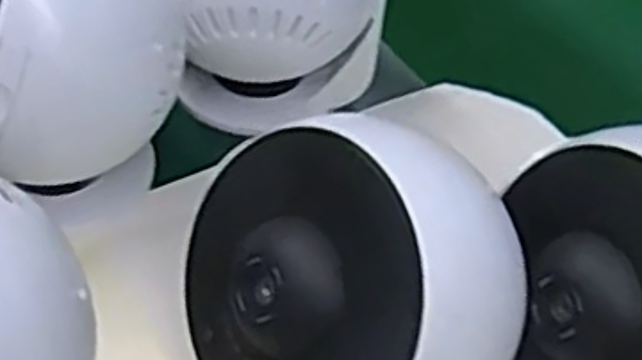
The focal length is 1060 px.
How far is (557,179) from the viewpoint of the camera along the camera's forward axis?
34.8 cm

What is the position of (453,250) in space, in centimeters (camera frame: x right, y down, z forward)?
(3.7, 2.0, 29.7)

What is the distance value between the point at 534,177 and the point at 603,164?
0.027m

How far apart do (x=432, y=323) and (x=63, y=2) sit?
0.601 feet

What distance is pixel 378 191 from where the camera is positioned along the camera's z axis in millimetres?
305

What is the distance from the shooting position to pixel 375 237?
0.999 ft

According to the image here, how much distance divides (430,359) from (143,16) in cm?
17.6

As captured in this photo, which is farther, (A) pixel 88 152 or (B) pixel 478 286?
(A) pixel 88 152

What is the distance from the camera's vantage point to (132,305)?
41.1 centimetres

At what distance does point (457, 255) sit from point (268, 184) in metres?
0.064

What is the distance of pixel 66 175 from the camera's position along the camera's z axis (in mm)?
407

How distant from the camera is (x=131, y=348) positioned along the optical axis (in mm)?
399

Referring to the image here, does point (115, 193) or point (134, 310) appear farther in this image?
point (115, 193)

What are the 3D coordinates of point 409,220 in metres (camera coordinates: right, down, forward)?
(0.024, 0.011, 0.296)

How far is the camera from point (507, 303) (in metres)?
0.313

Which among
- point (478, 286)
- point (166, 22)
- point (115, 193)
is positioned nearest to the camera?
point (478, 286)

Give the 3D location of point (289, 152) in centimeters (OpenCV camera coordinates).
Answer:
(-1.0, -0.8, 32.2)

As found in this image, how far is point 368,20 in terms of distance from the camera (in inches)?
18.27

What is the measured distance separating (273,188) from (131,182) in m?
0.148

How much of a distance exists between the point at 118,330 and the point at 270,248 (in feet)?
0.383

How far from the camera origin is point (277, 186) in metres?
0.324

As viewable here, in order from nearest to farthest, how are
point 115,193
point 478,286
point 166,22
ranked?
point 478,286
point 166,22
point 115,193
